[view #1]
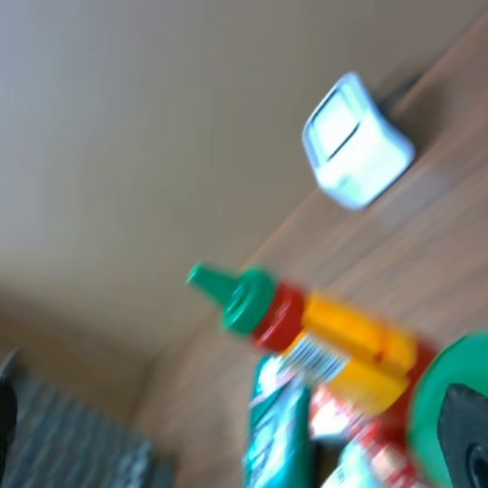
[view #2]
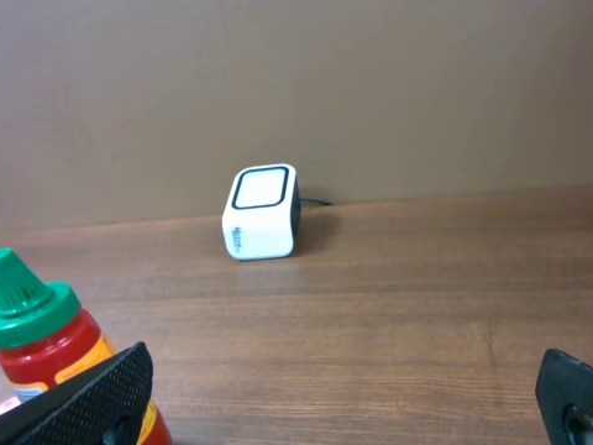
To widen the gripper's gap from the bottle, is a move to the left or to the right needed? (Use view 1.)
left
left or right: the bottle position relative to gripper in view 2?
left
